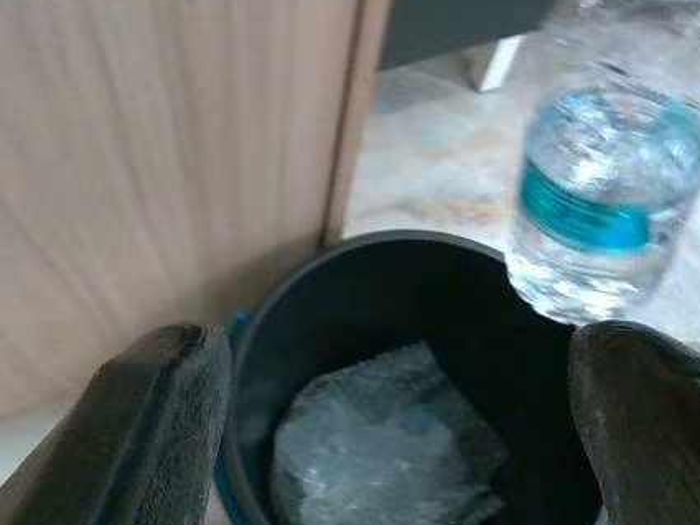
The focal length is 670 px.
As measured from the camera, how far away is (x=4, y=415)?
575 millimetres

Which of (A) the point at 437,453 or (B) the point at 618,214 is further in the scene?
(A) the point at 437,453

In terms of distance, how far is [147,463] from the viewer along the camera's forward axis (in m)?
0.064

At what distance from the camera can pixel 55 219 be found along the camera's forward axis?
15.39 inches

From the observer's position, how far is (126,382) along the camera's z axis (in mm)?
74

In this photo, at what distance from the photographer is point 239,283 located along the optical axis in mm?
568

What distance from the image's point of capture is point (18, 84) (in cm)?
30.5

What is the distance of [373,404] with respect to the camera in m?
0.703

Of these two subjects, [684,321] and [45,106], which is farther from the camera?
[684,321]

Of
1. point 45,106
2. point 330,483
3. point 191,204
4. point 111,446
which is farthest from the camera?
point 330,483

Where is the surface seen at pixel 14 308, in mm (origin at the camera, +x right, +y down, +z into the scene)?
(-226, 31, 444)

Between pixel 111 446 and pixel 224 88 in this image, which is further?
pixel 224 88

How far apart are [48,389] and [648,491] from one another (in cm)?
58.0

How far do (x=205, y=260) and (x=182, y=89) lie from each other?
0.593ft

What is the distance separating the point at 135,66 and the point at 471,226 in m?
0.641

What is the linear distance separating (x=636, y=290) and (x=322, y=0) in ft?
0.746

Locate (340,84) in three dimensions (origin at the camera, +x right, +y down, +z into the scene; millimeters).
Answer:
(-6, -111, 421)

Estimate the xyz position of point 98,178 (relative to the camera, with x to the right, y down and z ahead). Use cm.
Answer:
(-14.3, -4.8, 38.1)

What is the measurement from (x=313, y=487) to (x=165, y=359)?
61.0 cm

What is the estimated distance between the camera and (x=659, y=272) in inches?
8.68

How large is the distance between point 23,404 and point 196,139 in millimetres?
328

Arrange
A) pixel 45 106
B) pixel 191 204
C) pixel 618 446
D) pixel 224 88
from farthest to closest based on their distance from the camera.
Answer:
pixel 191 204 > pixel 224 88 > pixel 45 106 > pixel 618 446

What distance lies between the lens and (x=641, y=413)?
7.9 cm
